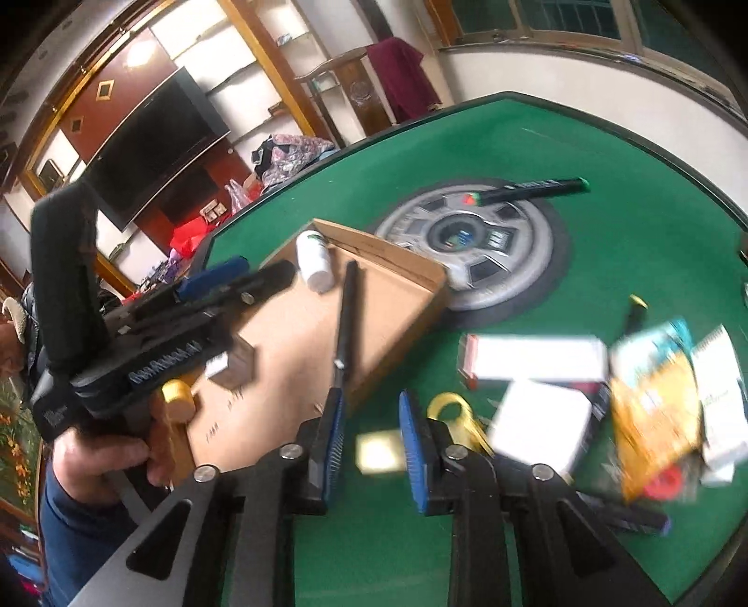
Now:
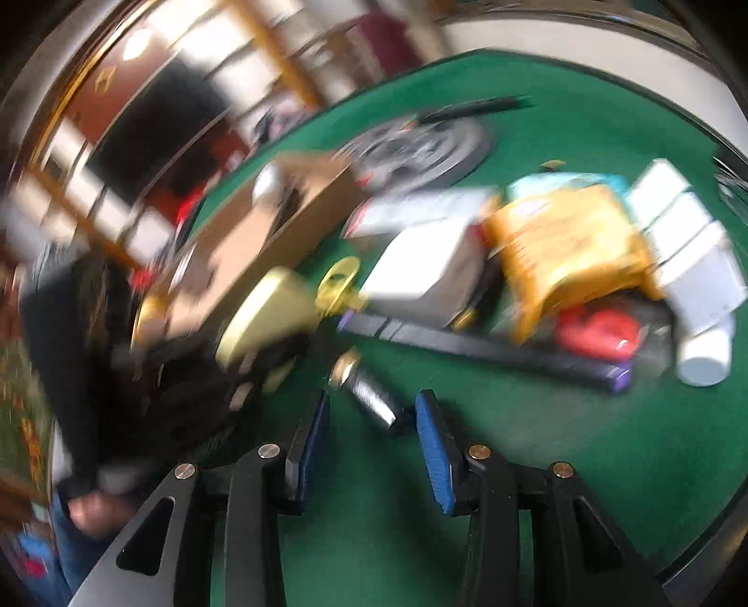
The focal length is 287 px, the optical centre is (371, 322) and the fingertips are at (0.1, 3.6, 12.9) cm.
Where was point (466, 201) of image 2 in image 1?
[581, 357]
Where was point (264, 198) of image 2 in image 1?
[312, 279]
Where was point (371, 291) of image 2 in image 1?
[497, 447]
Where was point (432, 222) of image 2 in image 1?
[557, 385]
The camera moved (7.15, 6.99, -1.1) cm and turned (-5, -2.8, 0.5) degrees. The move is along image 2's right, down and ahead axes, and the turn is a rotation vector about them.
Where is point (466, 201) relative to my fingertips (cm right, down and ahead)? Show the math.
Same point in image 1: (581, 357)
Lens distortion: too large to triangulate
Depth by eye ≈ 13.4 cm
Right of the camera ≈ 5.0 cm
Down from the camera ≈ -6.3 cm
From the fingertips = (right, down, depth) - fingertips = (5.0, -6.3, 13.4) - (0.1, 3.6, 12.9) = (4.9, -9.9, 0.5) cm
Is that point where the fingertips would close? no
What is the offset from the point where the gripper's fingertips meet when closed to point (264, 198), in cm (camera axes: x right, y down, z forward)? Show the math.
Same point in image 1: (312, 279)
Lens distortion: too large to triangulate
Depth by eye ≈ 27.9 cm
Right of the camera ≈ -11.7 cm
Down from the camera ≈ -13.6 cm
From the fingertips = (right, down, depth) - fingertips = (-11.7, -13.6, 27.9) - (0.1, 3.6, 12.9) = (-11.8, -17.2, 15.0) cm
Is that point where the fingertips would close? no
